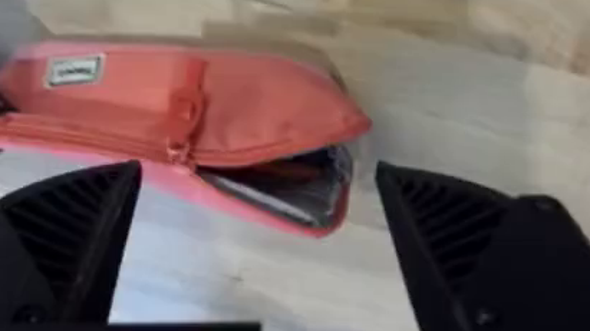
I need the length of the bag seen at [236, 121].
21.9 centimetres.
